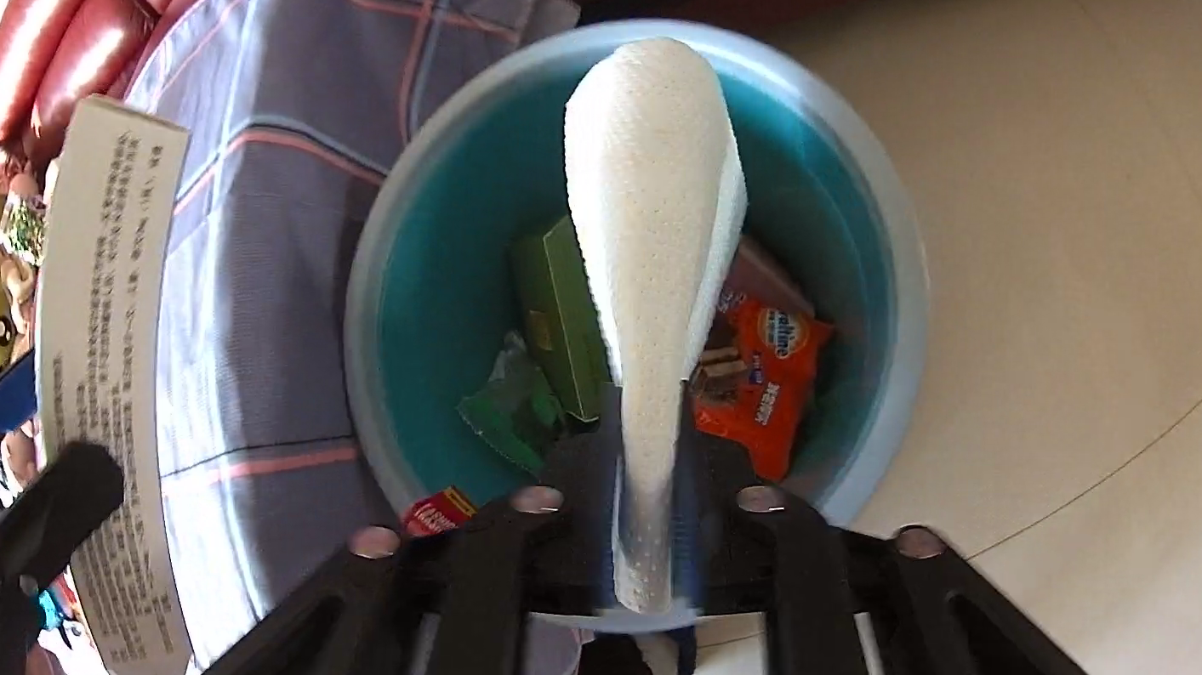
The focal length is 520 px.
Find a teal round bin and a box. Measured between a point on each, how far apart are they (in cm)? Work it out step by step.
Teal round bin: pixel (482, 172), depth ~ 24.6 cm
Box: pixel (562, 333), depth ~ 25.8 cm
Offset across the image ~ 8.9 cm
Depth offset = 25.8 - 24.6 = 1.2 cm
Straight-line distance = sqrt(offset across the image**2 + depth offset**2) = sqrt(8.9**2 + 1.2**2) = 9.0 cm
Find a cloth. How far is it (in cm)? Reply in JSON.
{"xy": [307, 69], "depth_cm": 23.1}
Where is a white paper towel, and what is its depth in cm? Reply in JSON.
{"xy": [652, 161], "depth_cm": 11.8}
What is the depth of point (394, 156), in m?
0.300
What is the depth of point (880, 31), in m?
0.611
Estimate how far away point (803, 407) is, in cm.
25.5
